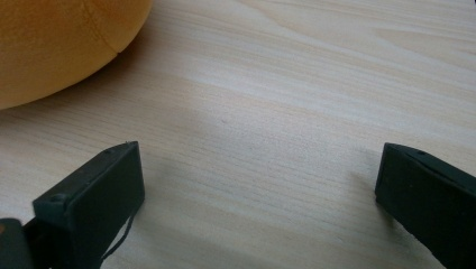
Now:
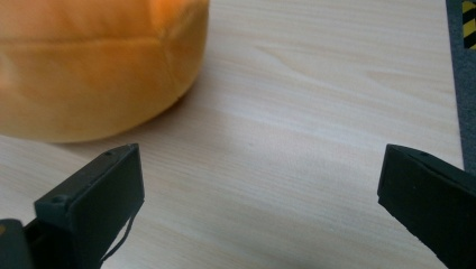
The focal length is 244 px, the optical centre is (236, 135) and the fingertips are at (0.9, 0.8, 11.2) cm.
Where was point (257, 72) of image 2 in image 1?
[233, 28]
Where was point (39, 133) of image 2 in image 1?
out of view
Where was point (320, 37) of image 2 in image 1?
out of view
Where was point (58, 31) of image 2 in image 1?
out of view
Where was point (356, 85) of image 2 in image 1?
[364, 46]
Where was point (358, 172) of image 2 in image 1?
[372, 157]
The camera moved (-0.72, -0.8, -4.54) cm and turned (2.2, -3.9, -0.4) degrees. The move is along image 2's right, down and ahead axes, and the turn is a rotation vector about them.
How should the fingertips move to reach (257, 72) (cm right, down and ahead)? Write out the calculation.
Match in image 1: (233, 28)
Lens distortion: small
With the camera's turn undone = (233, 28) rotated by (-2.2, 3.9, 0.4) degrees = (250, 39)
Shift in y = 39 - 72 = -33 px
Pixels from centre = 39 - 135 = -96 px
Depth = (focal length * move down - pixels from centre * move ahead) / shift = (244 * (-0.8) - (-96) * (-4.54)) / (-33) = (-195.2 - 435.84) / (-33) = -631.04 / (-33) = 19.1 cm
Right of the camera = (x - centre x) * depth / focal length = (257 - 236) * 19.1 / 244 = 1.6 cm
Down from the camera = (y - centre y) * depth / focal length = (72 - 135) * 19.1 / 244 = -4.9 cm
Offset = (right, down, depth) - fingertips = (1.6, -4.9, 19.1) - (0.9, 0.8, 11.2) = (0.7, -5.7, 7.9) cm
Between the fingers? no
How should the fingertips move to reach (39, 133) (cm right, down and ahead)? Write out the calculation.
Match in image 1: out of view, so can't triangulate
Estimated depth: about 12.2 cm
Right of the camera: about -10.0 cm
Down from the camera: about -0.1 cm
Offset = (right, down, depth) - fingertips = (-10.0, -0.1, 12.2) - (0.9, 0.8, 11.2) = (-10.9, -0.9, 1.0) cm
Between the fingers? no
